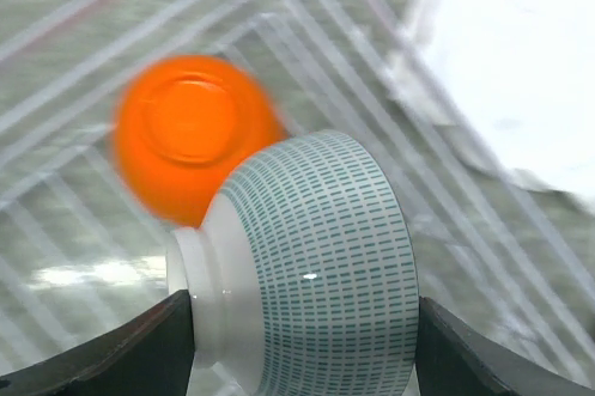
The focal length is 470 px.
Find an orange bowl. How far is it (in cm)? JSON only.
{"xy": [193, 117], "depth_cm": 27.2}
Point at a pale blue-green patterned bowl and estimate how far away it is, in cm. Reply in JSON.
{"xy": [297, 269], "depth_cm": 13.1}
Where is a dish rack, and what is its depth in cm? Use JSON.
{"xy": [55, 253], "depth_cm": 32.4}
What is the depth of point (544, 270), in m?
0.41
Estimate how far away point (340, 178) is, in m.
0.14
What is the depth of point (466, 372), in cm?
9.3
